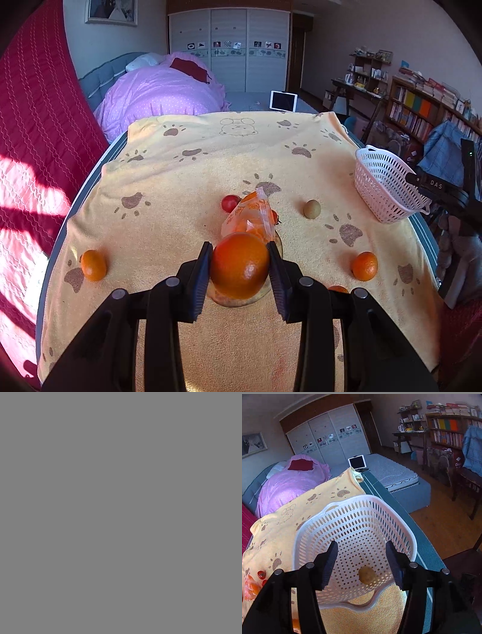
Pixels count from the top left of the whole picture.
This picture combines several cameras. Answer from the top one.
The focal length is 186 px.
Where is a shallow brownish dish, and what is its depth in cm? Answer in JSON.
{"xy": [237, 303], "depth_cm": 17.0}
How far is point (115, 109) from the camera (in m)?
0.993
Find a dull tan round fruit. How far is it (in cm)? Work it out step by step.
Location: (311, 208)
Endpoints: (311, 199), (311, 219)
Size in pixels = 219 - 199 = 20 px
True size ≈ 3.0 cm
Distance = focal length * true size / size in pixels = 186 * 3.0 / 20 = 27.9 cm
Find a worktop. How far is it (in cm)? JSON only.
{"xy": [185, 166], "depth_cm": 34.3}
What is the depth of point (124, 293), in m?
0.061
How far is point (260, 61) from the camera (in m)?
2.926
